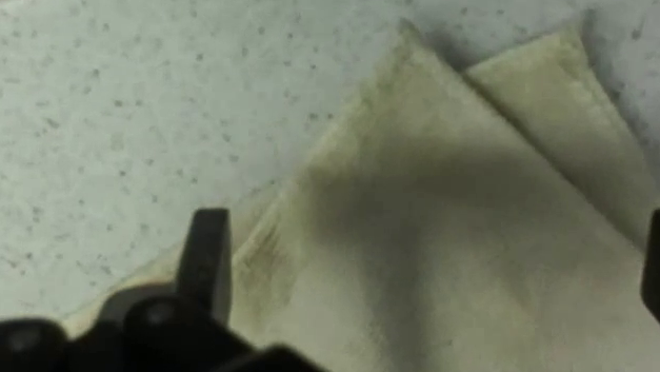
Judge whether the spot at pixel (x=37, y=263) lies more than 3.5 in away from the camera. yes
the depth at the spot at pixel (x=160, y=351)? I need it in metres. approx. 0.107 m
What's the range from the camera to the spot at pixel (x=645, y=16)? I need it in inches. approx. 7.4 in
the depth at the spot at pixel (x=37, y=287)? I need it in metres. approx. 0.225 m
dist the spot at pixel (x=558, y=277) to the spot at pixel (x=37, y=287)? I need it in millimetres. approx. 149 mm
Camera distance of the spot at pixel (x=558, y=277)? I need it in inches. approx. 8.6 in
